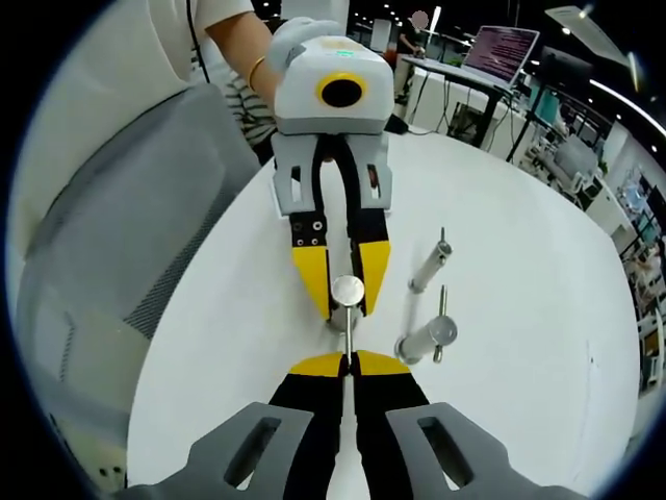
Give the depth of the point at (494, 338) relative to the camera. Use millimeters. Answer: Looks like 173 mm.
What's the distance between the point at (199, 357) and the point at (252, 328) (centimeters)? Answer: It comes to 5.8 cm.
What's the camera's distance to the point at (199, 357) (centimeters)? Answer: Looks like 14.4 cm.
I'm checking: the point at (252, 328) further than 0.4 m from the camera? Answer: Nope
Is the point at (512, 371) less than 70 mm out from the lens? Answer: Nope
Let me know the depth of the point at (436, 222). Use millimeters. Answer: The depth is 254 mm.
